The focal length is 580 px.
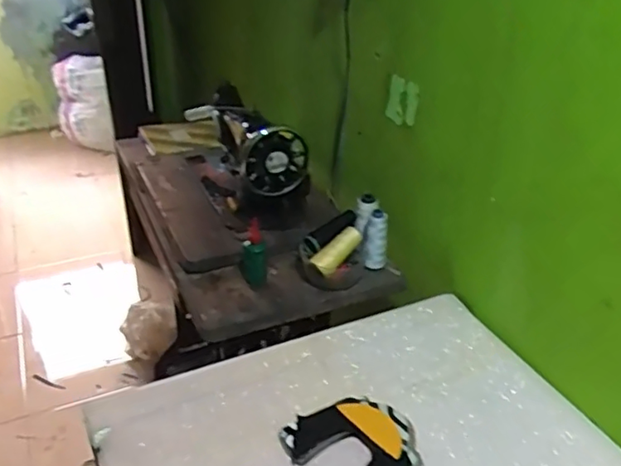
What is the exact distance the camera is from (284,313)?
1.01 meters

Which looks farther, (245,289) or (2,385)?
(2,385)

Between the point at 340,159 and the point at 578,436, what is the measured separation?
2.618ft

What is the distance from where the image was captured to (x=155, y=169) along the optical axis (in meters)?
1.40

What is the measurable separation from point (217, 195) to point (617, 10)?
0.88 metres

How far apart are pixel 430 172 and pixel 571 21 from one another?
16.04 inches

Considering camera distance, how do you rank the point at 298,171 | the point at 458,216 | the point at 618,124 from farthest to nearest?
the point at 298,171 → the point at 458,216 → the point at 618,124

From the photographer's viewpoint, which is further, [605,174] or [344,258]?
[344,258]

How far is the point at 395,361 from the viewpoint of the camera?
2.908ft

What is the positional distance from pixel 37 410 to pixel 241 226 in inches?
39.16

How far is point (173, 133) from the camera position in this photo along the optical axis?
1.59 meters

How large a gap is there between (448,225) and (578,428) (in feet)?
1.29

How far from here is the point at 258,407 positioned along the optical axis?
801mm

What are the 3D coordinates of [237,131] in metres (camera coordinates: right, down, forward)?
(-0.151, -0.210, 1.208)

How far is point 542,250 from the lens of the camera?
0.84 m

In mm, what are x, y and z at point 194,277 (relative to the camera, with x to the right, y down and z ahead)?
(-214, 82, 1077)

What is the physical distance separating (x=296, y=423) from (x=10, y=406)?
129.8cm

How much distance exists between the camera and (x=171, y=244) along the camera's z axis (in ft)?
3.81

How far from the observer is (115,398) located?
794 mm

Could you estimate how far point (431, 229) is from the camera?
109.4 centimetres

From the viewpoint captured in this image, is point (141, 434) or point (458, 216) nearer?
point (141, 434)

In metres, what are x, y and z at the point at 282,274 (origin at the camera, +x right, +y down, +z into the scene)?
(-0.054, 0.080, 1.111)

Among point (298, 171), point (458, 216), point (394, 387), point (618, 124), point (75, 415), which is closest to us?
point (618, 124)
